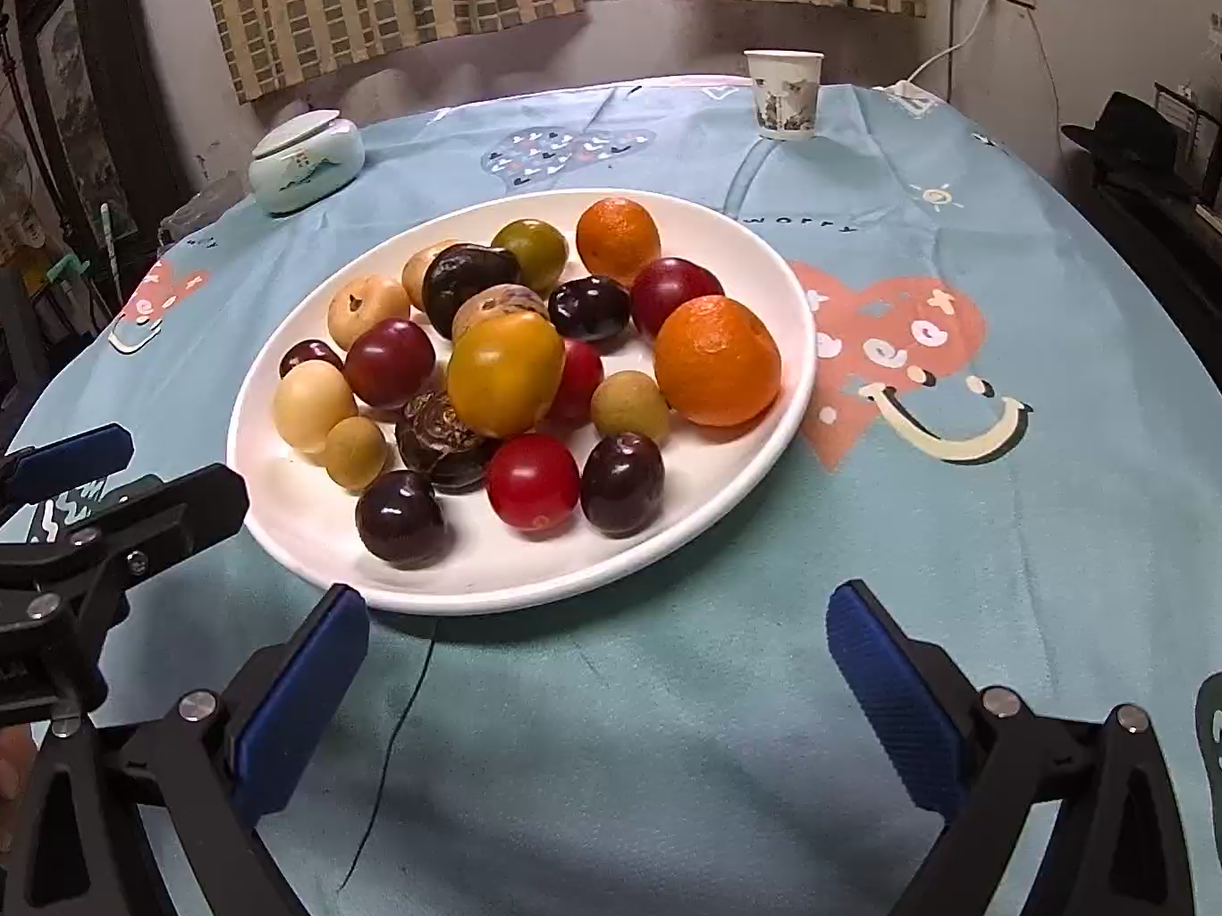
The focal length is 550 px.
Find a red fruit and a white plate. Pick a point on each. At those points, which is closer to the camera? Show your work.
Red fruit: pixel (530, 482), depth ≈ 16.6 cm
White plate: pixel (302, 518), depth ≈ 18.8 cm
Comparison: 16.6 < 18.8
Answer: red fruit
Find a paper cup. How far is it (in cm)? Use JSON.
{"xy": [784, 75], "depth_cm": 38.0}
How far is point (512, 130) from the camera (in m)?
0.516
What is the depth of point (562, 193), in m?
0.300
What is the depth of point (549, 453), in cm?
17.0
